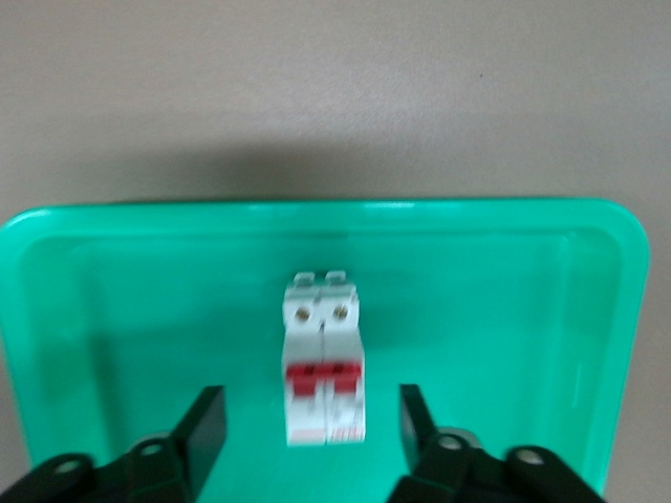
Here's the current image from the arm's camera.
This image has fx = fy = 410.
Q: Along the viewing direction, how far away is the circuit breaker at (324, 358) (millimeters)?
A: around 174 mm
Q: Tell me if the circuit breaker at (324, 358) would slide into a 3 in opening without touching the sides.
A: yes
